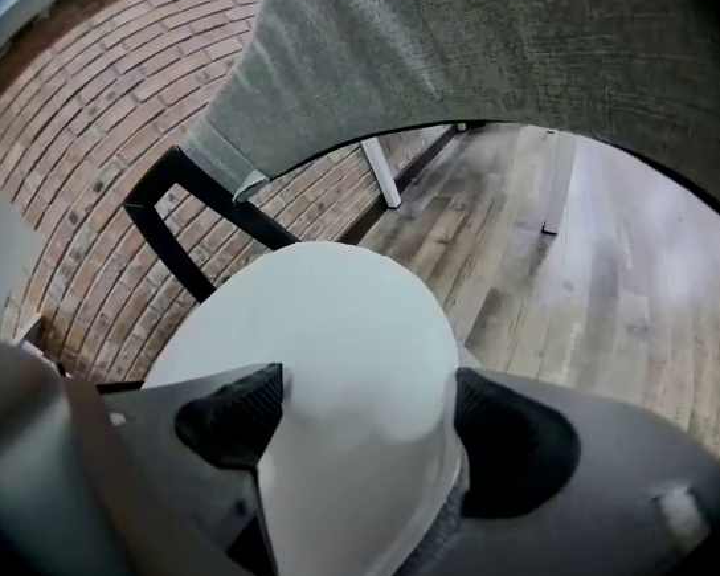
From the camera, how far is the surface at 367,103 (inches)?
~4.5 inches
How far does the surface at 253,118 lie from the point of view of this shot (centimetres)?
~14.7 centimetres
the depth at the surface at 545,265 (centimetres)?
~49.3 centimetres
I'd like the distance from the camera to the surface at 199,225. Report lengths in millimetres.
~471 millimetres
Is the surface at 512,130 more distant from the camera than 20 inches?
Yes
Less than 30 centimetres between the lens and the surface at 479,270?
No
